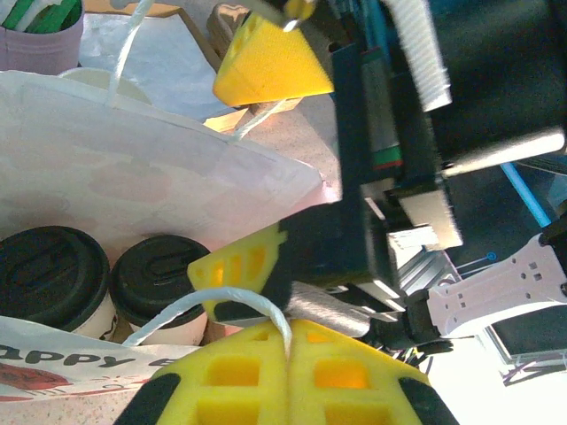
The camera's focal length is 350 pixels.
What's the distance from my viewpoint to pixel (333, 136)? Tell me briefly.
Along the camera's viewing axis, pixel (333, 136) is 29.5 in out.
Does pixel (105, 132) lie farther from the camera than pixel (366, 124)? Yes or no?
Yes
What's the camera's distance to pixel (485, 121)? Use a full sentence.
The distance from the camera to pixel (485, 121) comes out to 3.7 in.
How far into the scene is pixel (549, 293), counting from the camera? Tell me briefly.
The range from the camera to pixel (549, 293) is 12.0 in.
I wonder if pixel (524, 50) is further away from the camera than pixel (126, 207). Yes or no?
No
Find the real distance, not the image one, between pixel (333, 136) and pixel (524, 50). Tell me briefly.
The distance from pixel (333, 136) to pixel (524, 50) is 26.7 in.
